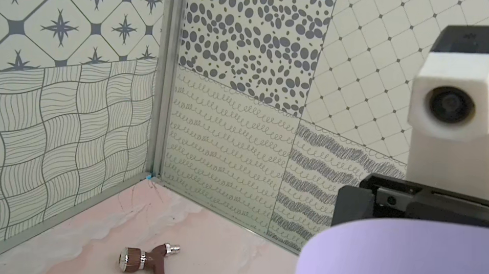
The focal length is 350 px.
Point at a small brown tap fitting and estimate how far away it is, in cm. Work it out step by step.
Position in the image: (135, 260)
Edges: (119, 256), (163, 269)
Size in pixels = √((163 − 119)² + (269 − 256)²) = 46 px
True size ≈ 7.5 cm
Depth = focal length × true size ÷ size in pixels = 350 × 7.5 ÷ 46 = 57.1 cm
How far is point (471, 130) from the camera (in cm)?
15.2
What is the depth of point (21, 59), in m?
0.51
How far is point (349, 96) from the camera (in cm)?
70.3
